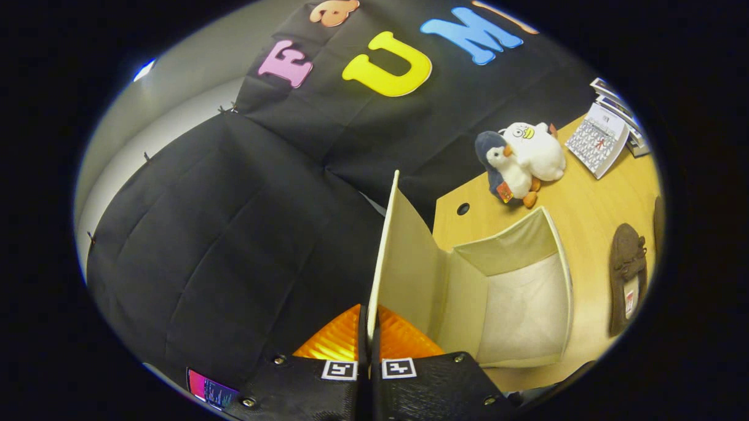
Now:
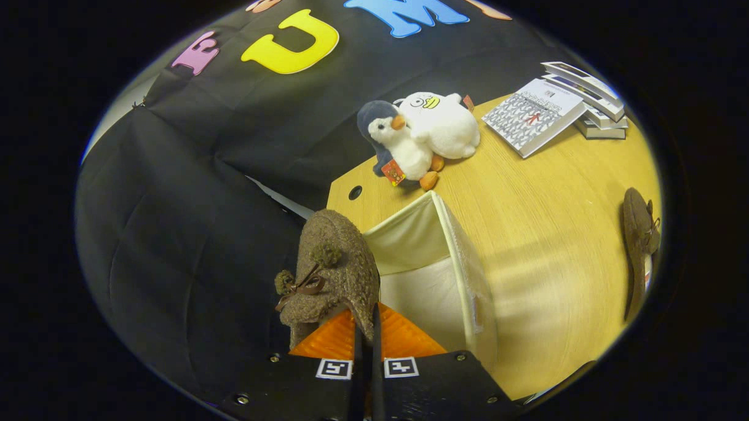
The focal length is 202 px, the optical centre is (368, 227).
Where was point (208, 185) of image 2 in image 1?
[319, 194]
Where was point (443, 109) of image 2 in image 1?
[538, 139]
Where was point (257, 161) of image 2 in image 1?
[367, 176]
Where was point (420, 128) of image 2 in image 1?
[523, 156]
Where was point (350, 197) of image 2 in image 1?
[459, 213]
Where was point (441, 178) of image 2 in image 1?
[539, 197]
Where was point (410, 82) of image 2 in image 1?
[499, 109]
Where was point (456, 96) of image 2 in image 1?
[544, 126]
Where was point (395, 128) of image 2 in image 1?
[506, 155]
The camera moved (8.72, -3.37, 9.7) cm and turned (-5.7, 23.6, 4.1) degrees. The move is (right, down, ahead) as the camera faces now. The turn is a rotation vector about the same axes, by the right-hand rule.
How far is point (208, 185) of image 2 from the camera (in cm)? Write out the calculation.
Same point in image 1: (319, 194)
Lens distortion: too large to triangulate
Estimated depth ~ 66.9 cm
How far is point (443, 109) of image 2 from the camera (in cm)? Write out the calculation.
Same point in image 1: (538, 139)
Lens distortion: too large to triangulate
Estimated depth ~ 31.8 cm
